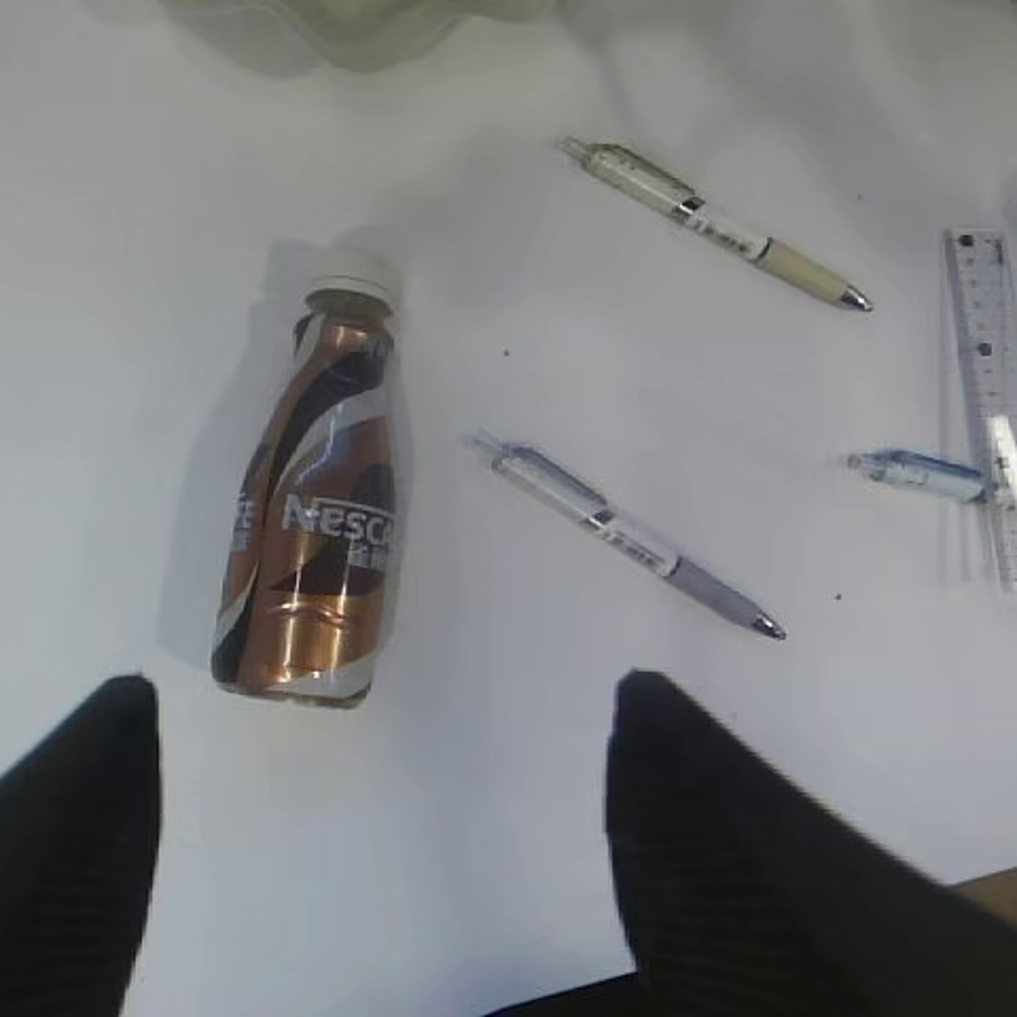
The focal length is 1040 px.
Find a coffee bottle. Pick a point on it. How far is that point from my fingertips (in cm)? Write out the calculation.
Where the fingertips would meet: at (388, 747), depth: about 12.0 cm
Coffee bottle: at (318, 511), depth: about 35.0 cm
Forward = object depth - fingertip depth = 35.0 - 12.0 = 23.0 cm
Right of the fingertips: about -1.9 cm
Down from the fingertips: about -1.9 cm
Total distance = sqrt(forward^2 + right^2 + down^2) = sqrt(23.0^2 + (-1.9)^2 + (-1.9)^2) = 23.2 cm
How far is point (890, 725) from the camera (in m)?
0.433
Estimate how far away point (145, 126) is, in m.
0.411
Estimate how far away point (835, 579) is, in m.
0.436
